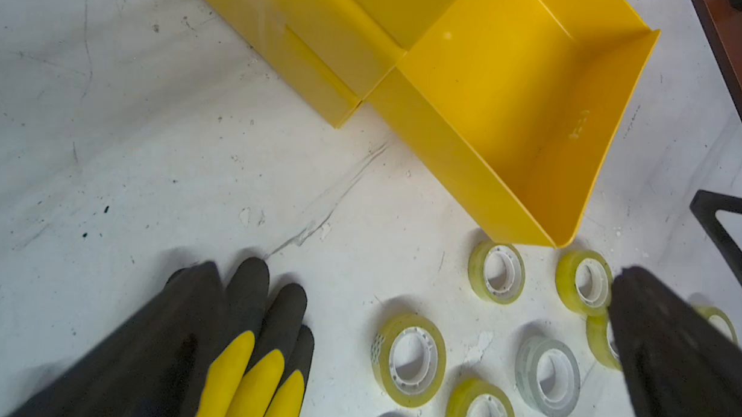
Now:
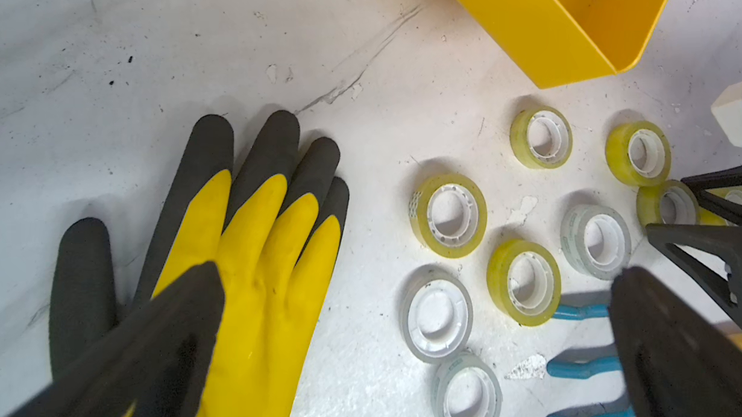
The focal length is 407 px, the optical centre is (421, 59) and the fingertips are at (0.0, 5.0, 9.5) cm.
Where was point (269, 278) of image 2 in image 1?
out of view
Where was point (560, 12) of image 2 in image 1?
[506, 192]
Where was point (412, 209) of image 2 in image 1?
[374, 354]
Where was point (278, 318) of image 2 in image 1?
out of view
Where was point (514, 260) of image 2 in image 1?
[471, 403]
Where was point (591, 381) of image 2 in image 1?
out of view
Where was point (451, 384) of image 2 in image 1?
out of view
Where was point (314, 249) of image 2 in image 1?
[278, 409]
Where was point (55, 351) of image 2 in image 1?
out of view
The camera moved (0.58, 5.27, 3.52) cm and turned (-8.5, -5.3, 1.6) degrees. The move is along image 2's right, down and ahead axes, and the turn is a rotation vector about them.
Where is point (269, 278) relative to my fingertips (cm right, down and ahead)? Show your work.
Match in image 1: out of view, so can't triangulate
Depth ~ 21.6 cm
Right of the camera ~ -8.1 cm
Down from the camera ~ 10.9 cm
From the fingertips = (right, down, depth) - fingertips = (-8.1, 10.9, 21.6) - (0.0, 5.0, 9.5) = (-8.1, 5.9, 12.1) cm
Between the fingers? no
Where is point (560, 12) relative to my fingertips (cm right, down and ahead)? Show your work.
Match in image 1: (506, 192)
Lens distortion: small, but non-square pixels can throw off triangulation
Depth ~ 18.1 cm
Right of the camera ~ 6.2 cm
Down from the camera ~ -1.9 cm
From the fingertips = (right, down, depth) - fingertips = (6.2, -1.9, 18.1) - (0.0, 5.0, 9.5) = (6.2, -6.9, 8.6) cm
Between the fingers? no
